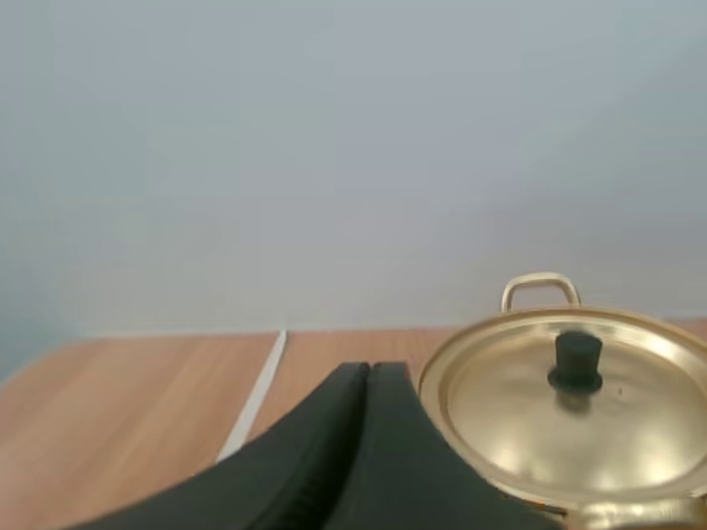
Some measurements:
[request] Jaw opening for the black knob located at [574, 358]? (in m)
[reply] 0.021 meters.
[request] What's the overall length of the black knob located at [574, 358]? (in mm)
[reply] 31 millimeters.
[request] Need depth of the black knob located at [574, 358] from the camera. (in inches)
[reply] 11.2 inches.
